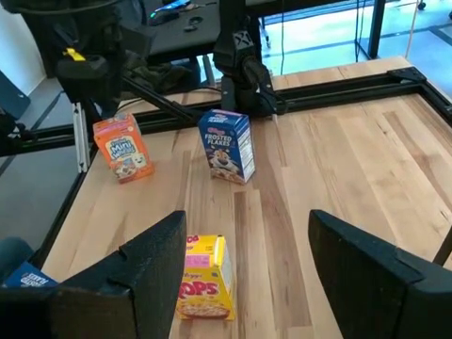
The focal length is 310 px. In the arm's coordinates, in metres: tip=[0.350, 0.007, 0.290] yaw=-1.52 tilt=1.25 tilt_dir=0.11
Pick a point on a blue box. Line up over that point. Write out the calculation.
Blue box: pixel (26, 277)
Spot straight below the gripper: below the image
Gap right in the image ≈ -0.257 m
Gap up in the image ≈ 0.107 m
Image right, in the arm's axes = (cos(yaw), sin(yaw)) = (cos(-1.52), sin(-1.52)) = (0.051, -0.999)
Image up, in the arm's axes = (-sin(yaw), cos(yaw)) = (0.999, 0.051)
Move = gap right * image right + gap up * image up = -0.257 * (0.051, -0.999) + 0.107 * (0.999, 0.051) = (0.094, 0.262) m
Target = tip + move = (0.350, 0.007) + (0.094, 0.262) = (0.444, 0.269) m
Distance to move = sqrt(0.094^2 + 0.262^2) = 0.278 m
Already lined up (within 0.02 m)? 0.278 >= 0.02, so no
